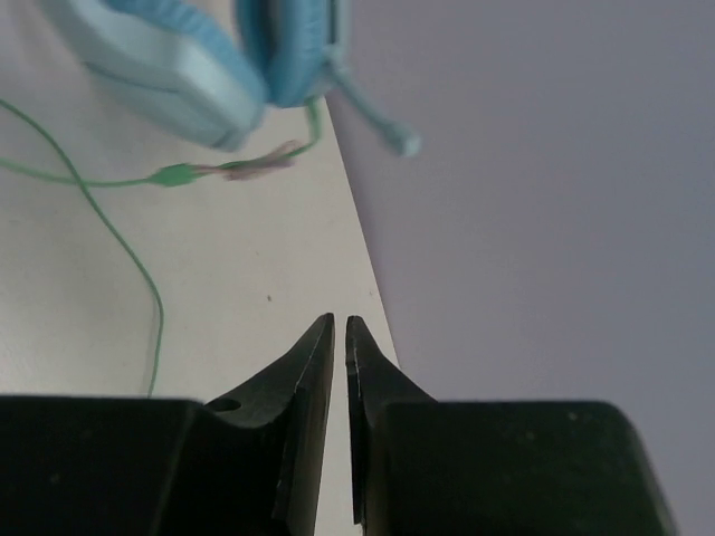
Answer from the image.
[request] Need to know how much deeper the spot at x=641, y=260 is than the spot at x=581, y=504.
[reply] 18.6 inches.
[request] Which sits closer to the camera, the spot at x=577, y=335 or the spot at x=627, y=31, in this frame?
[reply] The spot at x=627, y=31.
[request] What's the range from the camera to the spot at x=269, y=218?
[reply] 21.4 inches.
